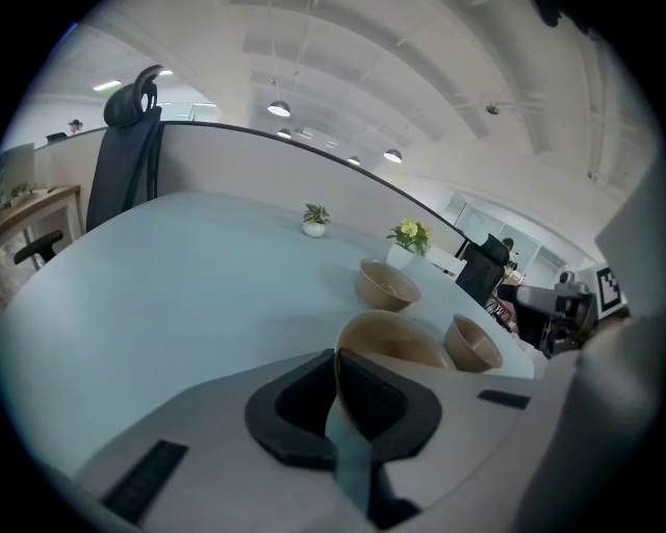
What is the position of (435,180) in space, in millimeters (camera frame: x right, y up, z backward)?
(2679, 2366, -3486)

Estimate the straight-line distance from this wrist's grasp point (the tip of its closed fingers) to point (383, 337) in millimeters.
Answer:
54

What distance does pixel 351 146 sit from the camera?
4763mm

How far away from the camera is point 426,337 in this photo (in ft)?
0.46

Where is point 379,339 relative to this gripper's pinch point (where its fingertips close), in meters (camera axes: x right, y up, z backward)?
(0.035, -0.019, -0.036)

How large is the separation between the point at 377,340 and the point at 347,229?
55.9cm

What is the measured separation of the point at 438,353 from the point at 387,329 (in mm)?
62

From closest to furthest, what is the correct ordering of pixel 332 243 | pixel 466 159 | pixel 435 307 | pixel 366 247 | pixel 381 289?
pixel 381 289 < pixel 435 307 < pixel 332 243 < pixel 366 247 < pixel 466 159

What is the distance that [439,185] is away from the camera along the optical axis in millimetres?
3433

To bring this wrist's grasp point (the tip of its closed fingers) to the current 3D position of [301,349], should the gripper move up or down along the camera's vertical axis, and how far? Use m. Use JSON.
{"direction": "down", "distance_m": 0.029}

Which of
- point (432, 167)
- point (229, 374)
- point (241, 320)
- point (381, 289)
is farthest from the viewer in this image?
point (432, 167)

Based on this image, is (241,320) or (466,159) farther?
(466,159)

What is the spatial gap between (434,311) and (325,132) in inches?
247.44

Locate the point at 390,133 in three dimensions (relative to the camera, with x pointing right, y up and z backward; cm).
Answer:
(164.0, 405.6, -371.4)

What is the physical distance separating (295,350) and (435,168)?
203.18 inches

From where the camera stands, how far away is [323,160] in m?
0.52

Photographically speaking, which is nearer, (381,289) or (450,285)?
(381,289)

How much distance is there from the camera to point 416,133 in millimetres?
3297

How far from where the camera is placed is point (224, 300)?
0.15 m

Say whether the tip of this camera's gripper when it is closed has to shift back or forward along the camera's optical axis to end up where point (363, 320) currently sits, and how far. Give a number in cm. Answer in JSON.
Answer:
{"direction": "forward", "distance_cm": 2.8}

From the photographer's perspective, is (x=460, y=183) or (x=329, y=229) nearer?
(x=329, y=229)

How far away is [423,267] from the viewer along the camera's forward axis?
0.64 meters

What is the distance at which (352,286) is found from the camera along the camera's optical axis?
0.925 ft

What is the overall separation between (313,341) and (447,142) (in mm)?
5367

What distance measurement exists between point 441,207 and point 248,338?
4814 mm

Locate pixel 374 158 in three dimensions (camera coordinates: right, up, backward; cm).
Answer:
(138.5, 401.6, -497.2)

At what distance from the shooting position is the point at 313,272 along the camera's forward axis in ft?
0.90
